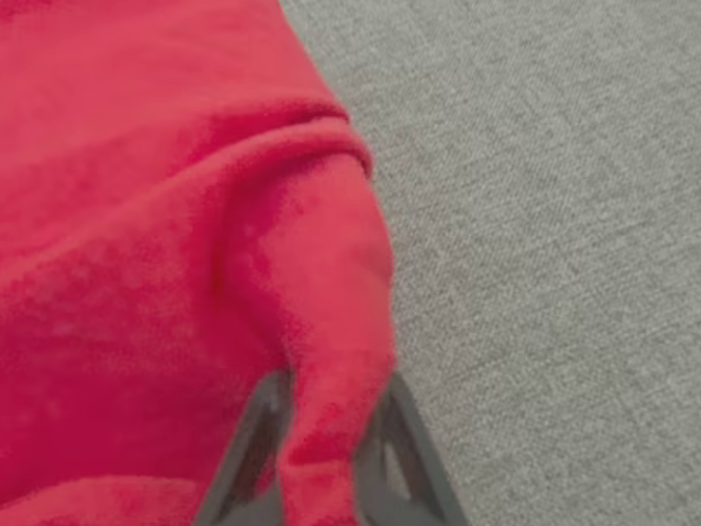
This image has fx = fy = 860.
Does the surface at (660, 434) appear deeper in the image than the surface at (425, 257)? Answer yes or no.
=> no
Say whether the surface at (457, 198) sits closer to the lens than the surface at (14, 179) does. Answer yes or no.
=> no
Kindly provide the distance between the surface at (660, 434) and the surface at (528, 266). Reply in plain English.
=> A string stretched from the surface at (660, 434) to the surface at (528, 266) would measure 4.2 centimeters.
Distance of the surface at (425, 257) relative to the surface at (14, 179)? Reply in plain English.
=> Going straight from the surface at (14, 179) to the surface at (425, 257) covers 7.7 centimeters.
What's the distance between the surface at (457, 198) and the surface at (627, 398)? Reply in plain English.
=> The real-world distance between the surface at (457, 198) and the surface at (627, 398) is approximately 5.6 centimeters.
Range to the surface at (627, 398)? Reply in plain English.
=> In this image, the depth of the surface at (627, 398) is roughly 14.7 centimeters.
Can you tell how far the surface at (528, 266) is from the camera? Reply in plain English.
=> The surface at (528, 266) sits 16.6 centimeters from the camera.
I'd like the distance from the camera to the surface at (628, 311). Reply in plain English.
=> From where the picture was taken, the surface at (628, 311) is about 15.8 centimeters away.
